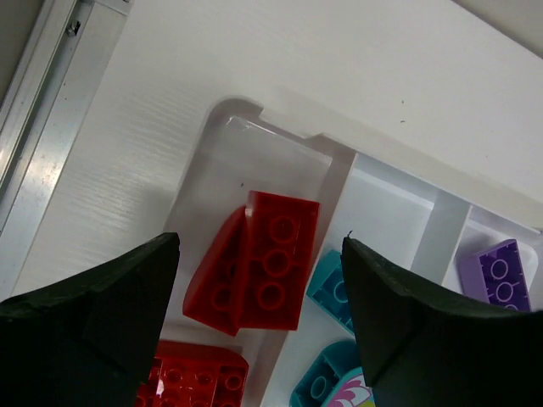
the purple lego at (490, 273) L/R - right
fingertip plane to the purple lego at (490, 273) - 2 cm
